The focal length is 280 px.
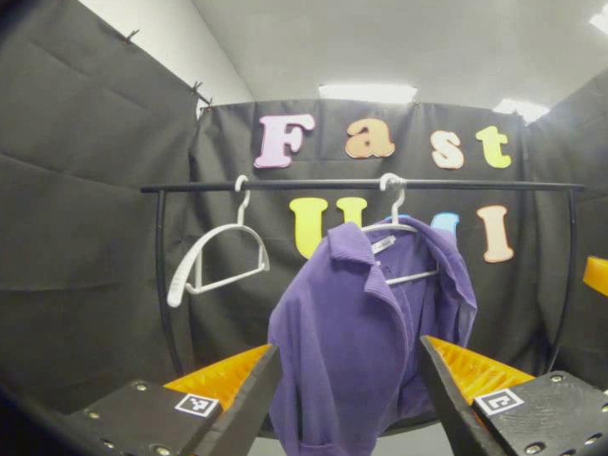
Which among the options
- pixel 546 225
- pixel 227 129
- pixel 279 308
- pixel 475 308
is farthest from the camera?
pixel 227 129

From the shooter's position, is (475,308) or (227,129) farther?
(227,129)

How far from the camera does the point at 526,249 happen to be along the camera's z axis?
88.4 cm

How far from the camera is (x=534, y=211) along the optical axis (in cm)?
88.1

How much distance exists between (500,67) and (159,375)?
3.69 meters

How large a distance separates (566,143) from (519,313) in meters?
1.05

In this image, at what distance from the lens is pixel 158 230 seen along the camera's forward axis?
0.51 meters

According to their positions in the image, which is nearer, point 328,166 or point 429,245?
point 429,245

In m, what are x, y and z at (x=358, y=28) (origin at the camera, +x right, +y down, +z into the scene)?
(0.427, -2.066, 1.777)

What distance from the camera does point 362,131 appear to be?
3.952 ft

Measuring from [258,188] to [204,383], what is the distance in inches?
15.72

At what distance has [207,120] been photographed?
1318 mm

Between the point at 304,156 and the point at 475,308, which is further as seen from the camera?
the point at 304,156

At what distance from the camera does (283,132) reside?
1.24 metres

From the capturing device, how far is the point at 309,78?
264.0cm

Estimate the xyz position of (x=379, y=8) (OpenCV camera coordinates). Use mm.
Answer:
(555, -2098, 1461)

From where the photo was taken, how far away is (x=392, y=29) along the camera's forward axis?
5.571 ft

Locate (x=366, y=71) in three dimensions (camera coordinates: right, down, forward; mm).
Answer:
(634, -1951, 2430)

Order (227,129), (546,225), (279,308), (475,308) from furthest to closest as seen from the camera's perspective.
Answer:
1. (227,129)
2. (546,225)
3. (475,308)
4. (279,308)

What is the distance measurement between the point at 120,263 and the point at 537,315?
1.76 meters

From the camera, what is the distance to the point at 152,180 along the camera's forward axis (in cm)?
103.7

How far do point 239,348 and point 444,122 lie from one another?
1528mm

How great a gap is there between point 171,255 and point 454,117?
5.043ft
